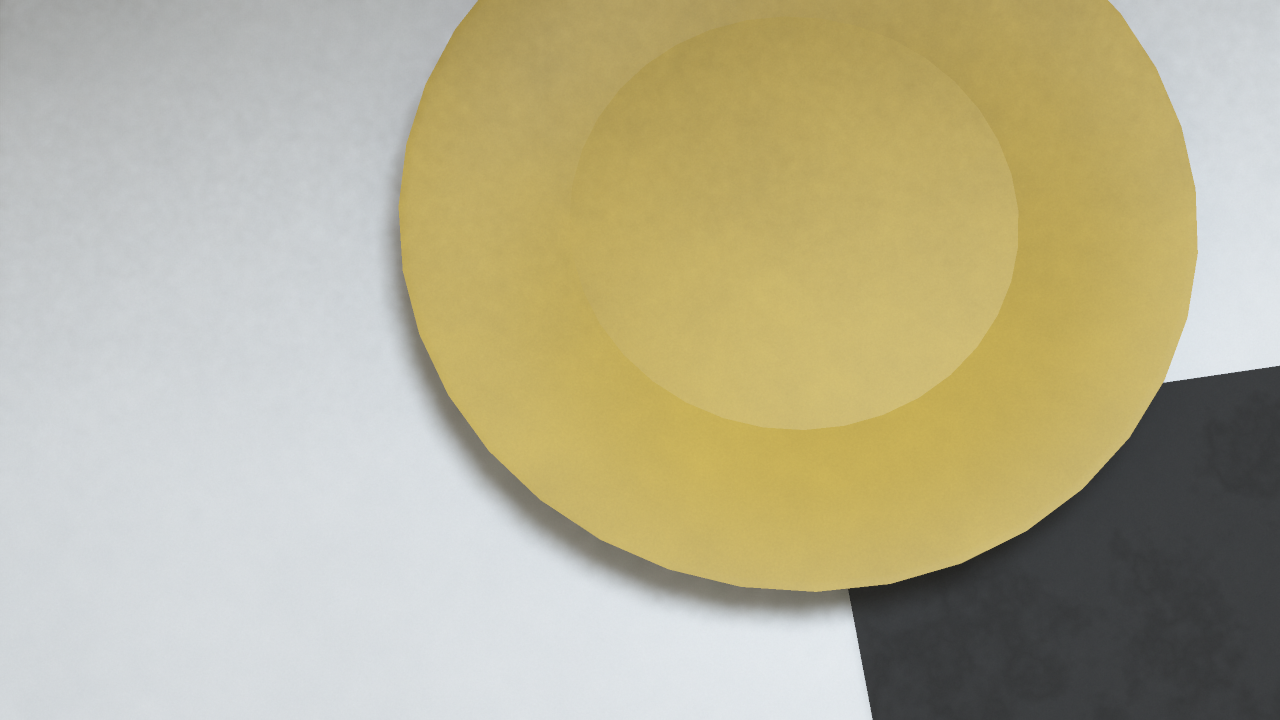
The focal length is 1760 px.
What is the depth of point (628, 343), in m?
0.55
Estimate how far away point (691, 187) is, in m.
0.57
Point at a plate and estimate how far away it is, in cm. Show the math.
Pixel: (799, 268)
Opposite edges: (409, 296), (1190, 296)
Size in pixels = 1190 − 409 = 781 px
True size ≈ 24.1 cm
Depth = focal length × true size ÷ size in pixels = 1760 × 24.1 ÷ 781 = 54.3 cm
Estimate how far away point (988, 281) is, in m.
0.56
